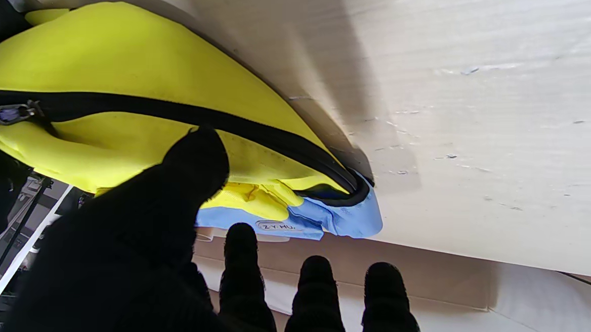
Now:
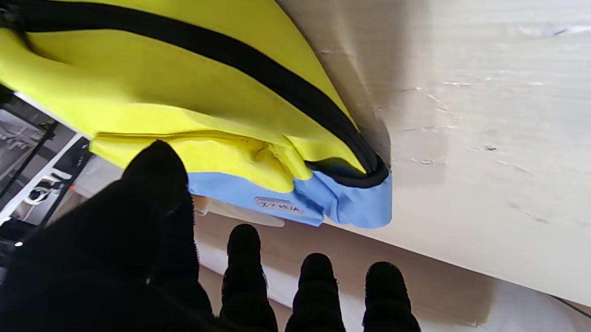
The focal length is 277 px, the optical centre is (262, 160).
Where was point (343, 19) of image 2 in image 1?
[302, 74]
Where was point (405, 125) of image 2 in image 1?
[375, 146]
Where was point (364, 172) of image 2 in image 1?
[347, 193]
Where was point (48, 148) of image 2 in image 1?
[48, 196]
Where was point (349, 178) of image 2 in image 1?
[336, 200]
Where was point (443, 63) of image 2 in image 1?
[392, 98]
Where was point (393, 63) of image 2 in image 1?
[351, 101]
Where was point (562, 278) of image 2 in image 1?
[554, 254]
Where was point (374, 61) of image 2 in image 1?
[335, 101]
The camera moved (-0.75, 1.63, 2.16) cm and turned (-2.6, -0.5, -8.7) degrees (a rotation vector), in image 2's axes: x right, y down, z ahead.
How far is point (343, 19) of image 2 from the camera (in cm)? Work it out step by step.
In image 1: (302, 74)
Lens distortion: small
Without the rotation = (302, 74) rotated by (2.6, 0.5, 8.7) degrees = (319, 67)
Parallax in y = 67 - 19 = 48 px
Pixels from centre = 67 - 160 = -93 px
Depth = (focal length × move down - pixels from centre × move ahead) / parallax = (277 × 1.63 - (-93) × 2.16) / 48 = (451.51 - (-200.88)) / 48 = 652.39 / 48 = 13.6 cm
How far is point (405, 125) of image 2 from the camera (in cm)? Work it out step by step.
In image 1: (375, 146)
Lens distortion: small
Without the rotation = (375, 146) rotated by (2.6, 0.5, 8.7) degrees = (380, 151)
Parallax in y = 151 - 125 = 26 px
Pixels from centre = 151 - 160 = -9 px
Depth = (focal length × move down - pixels from centre × move ahead) / parallax = (277 × 1.63 - (-9) × 2.16) / 26 = (451.51 - (-19.44)) / 26 = 470.95 / 26 = 18.1 cm
